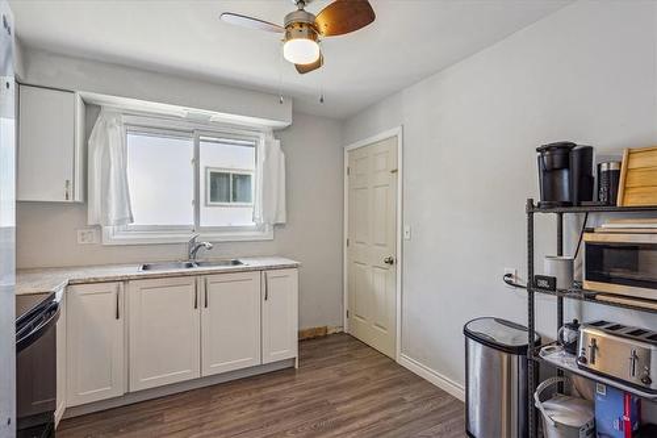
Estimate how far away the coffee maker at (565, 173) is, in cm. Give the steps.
Edge pixels: (565, 141), (565, 205)
Physical size ≈ 31.5 cm
Apparent size = 205 − 141 = 64 px
Focal length ≈ 330 px
Distance from the camera = focal length × physical size ÷ apparent size = 330 × 31.5 ÷ 64 = 162.4 cm
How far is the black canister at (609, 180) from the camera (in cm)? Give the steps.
Edge pixels: (609, 161), (607, 205)
Physical size ≈ 20.1 cm
Apparent size = √((609 − 607)² + (205 − 161)²) = 44 px
Distance from the camera = focal length × physical size ÷ apparent size = 330 × 20.1 ÷ 44 = 150.8 cm
